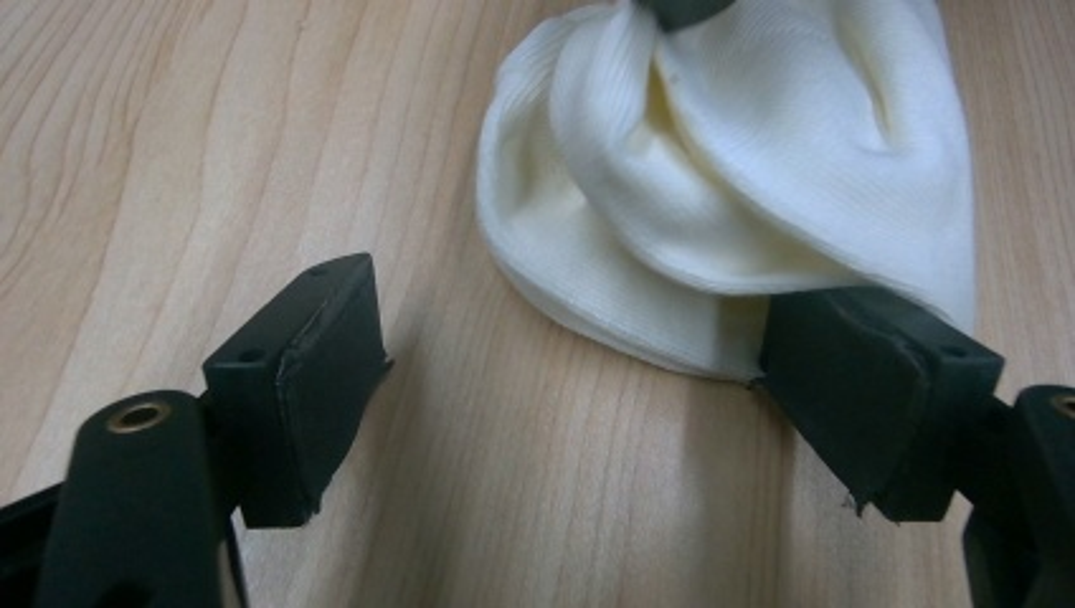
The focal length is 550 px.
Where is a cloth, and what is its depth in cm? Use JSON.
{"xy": [726, 158], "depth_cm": 6.9}
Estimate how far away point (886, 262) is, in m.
0.069
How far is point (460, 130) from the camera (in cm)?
12.7
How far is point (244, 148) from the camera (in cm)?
12.3
